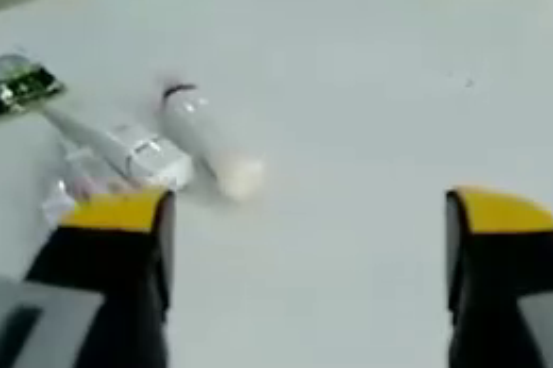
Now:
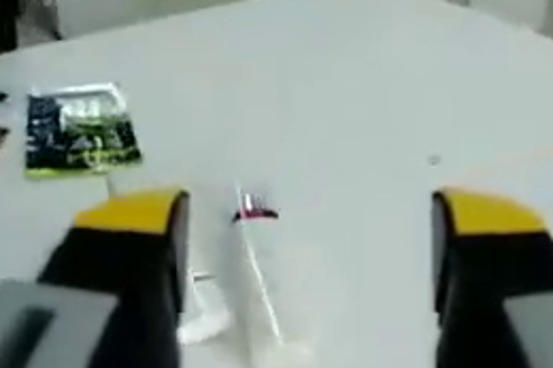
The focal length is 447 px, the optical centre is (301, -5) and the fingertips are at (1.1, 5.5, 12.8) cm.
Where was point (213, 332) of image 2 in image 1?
[178, 185]
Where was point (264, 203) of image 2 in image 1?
[184, 81]
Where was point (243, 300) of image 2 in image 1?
[195, 147]
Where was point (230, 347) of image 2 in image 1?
[195, 195]
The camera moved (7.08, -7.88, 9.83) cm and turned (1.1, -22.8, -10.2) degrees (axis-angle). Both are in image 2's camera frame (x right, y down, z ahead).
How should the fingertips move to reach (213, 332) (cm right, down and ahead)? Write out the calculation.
In image 1: (178, 185)
Lens distortion: too large to triangulate
Depth by eye ≈ 22.3 cm
Right of the camera ≈ -5.7 cm
Down from the camera ≈ 21.8 cm
Offset = (right, down, depth) − fingertips = (-5.7, 21.8, 22.3) − (1.1, 5.5, 12.8) = (-6.8, 16.3, 9.5) cm
Is that point where the fingertips would close? no
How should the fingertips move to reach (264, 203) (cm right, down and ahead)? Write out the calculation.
In image 1: (184, 81)
Lens distortion: too large to triangulate
Depth by eye ≈ 36.0 cm
Right of the camera ≈ -3.2 cm
Down from the camera ≈ 18.2 cm
Offset = (right, down, depth) − fingertips = (-3.2, 18.2, 36.0) − (1.1, 5.5, 12.8) = (-4.3, 12.7, 23.2) cm
Is that point where the fingertips would close? no
